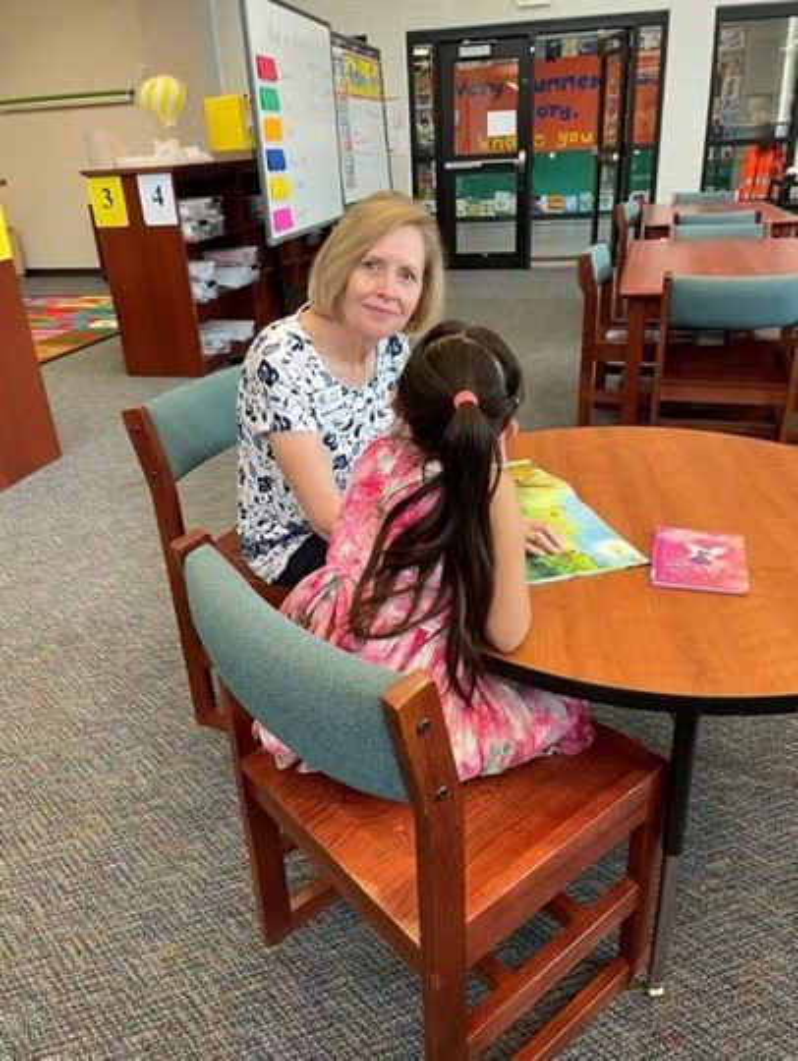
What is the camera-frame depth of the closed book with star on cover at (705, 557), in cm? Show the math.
Edge pixels: (651, 556), (747, 566)
Physical size across the view ≈ 13.1 cm
Size in pixels = √((747 - 651)² + (566 - 556)²) = 97 px
Focal length ≈ 790 px
Distance from the camera = focal length · physical size / size in pixels = 790 · 13.1 / 97 = 106.7 cm
